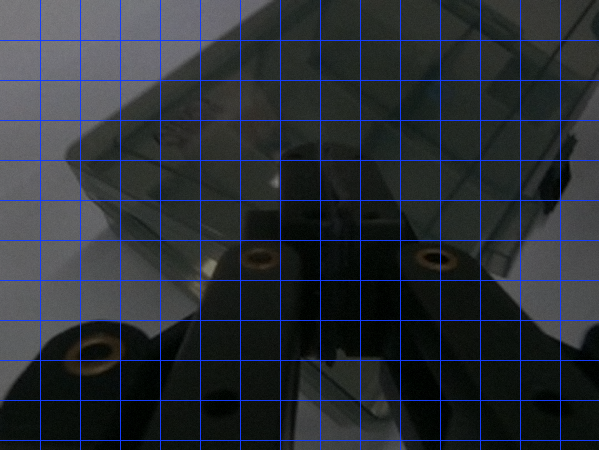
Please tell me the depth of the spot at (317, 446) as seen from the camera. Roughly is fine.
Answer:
Approx. 7 in
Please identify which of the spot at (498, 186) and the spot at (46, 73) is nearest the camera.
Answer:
The spot at (498, 186)
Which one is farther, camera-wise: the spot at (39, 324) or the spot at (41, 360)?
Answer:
The spot at (39, 324)
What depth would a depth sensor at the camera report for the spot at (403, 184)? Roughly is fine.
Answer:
Approx. 8 in
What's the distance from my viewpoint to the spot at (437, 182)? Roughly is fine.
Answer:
Approx. 8 in
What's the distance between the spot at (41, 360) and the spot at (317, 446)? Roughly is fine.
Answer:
Approx. 6 in
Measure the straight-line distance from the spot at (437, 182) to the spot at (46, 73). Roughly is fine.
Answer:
Approx. 7 in
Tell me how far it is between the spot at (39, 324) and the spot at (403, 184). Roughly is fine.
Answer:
Approx. 6 in
